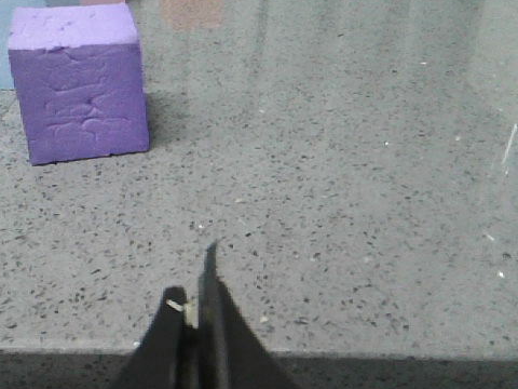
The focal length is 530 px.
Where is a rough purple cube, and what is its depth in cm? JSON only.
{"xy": [79, 82], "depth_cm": 24.5}
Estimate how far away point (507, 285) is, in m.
0.191
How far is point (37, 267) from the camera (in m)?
0.205
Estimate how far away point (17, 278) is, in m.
0.200
